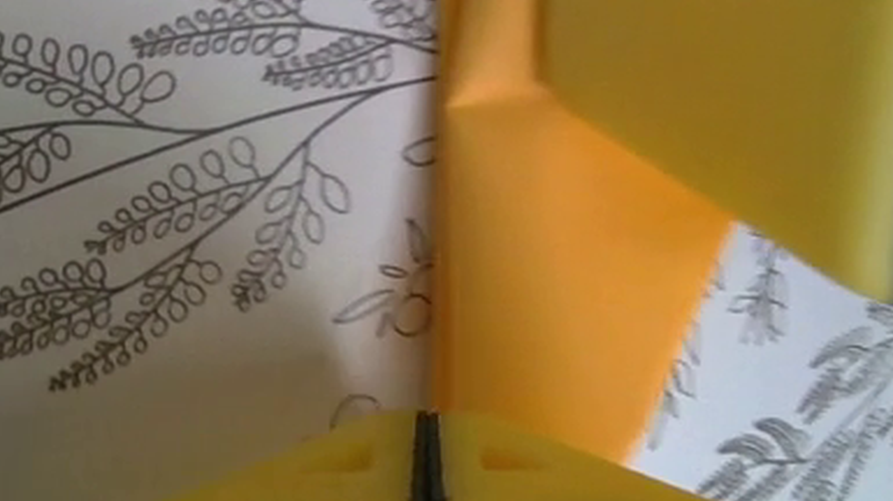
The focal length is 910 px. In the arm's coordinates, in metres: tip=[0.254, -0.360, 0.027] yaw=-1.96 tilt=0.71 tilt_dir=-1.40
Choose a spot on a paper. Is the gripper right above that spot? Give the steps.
Paper: pixel (567, 258)
Where the gripper would land: (377, 419)
Gap right in the image ≈ 0.021 m
Gap up in the image ≈ 0.017 m
Image right, in the arm's axes = (cos(yaw), sin(yaw)) = (cos(-1.96), sin(-1.96)) = (-0.379, -0.925)
Image up, in the arm's axes = (-sin(yaw), cos(yaw)) = (0.925, -0.379)
Move = gap right × image right + gap up × image up = 0.021 × (-0.379, -0.925) + 0.017 × (0.925, -0.379) = (0.008, -0.026) m
Goal = tip + move = (0.254, -0.360) + (0.008, -0.026) = (0.262, -0.386) m
Distance to move = √(0.008² + (-0.026)²) = 0.027 m
Lined up (within 0.02 m)? 0.027 ≥ 0.02, so no
